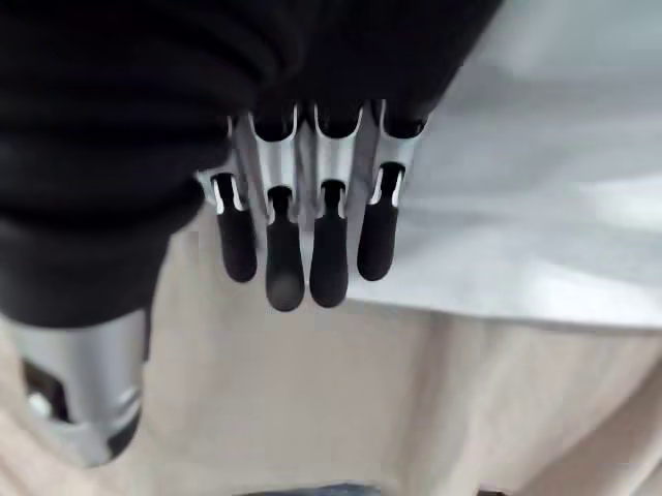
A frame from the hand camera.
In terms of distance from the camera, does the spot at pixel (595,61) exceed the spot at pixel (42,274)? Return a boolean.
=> true
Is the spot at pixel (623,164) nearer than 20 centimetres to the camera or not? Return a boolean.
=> true
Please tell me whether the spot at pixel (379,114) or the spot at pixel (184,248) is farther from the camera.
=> the spot at pixel (184,248)
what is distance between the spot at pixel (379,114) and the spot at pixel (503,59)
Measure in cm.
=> 4.1 centimetres
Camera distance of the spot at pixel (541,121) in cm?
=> 10.5 centimetres
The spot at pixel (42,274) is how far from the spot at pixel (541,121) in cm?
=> 13.6 centimetres
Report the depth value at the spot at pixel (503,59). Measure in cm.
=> 9.5 centimetres
